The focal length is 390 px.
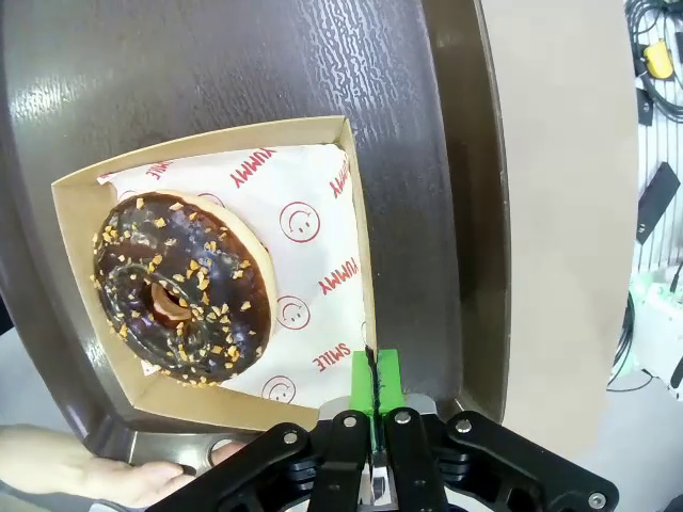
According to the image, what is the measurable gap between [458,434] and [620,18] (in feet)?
1.641

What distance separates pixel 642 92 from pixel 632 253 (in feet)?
0.954

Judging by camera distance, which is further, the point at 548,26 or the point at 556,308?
the point at 556,308

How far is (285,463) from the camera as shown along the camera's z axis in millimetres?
91

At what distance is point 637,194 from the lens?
0.382 metres

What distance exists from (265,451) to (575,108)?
442 millimetres

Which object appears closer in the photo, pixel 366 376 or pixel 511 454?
pixel 511 454

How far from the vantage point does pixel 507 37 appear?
1.083ft

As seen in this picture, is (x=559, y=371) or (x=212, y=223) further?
(x=559, y=371)

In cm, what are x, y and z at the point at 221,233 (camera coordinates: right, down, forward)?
(-4.7, -1.1, 14.8)

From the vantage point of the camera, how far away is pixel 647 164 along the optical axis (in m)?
0.506

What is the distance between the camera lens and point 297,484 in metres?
0.095

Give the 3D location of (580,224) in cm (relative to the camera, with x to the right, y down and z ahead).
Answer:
(28.5, -4.4, 39.9)

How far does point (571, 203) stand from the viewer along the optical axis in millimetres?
390

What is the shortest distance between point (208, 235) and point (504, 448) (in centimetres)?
12.8

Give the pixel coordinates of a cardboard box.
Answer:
(344,228)

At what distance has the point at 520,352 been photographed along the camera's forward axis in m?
0.458

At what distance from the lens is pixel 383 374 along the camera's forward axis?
0.128m
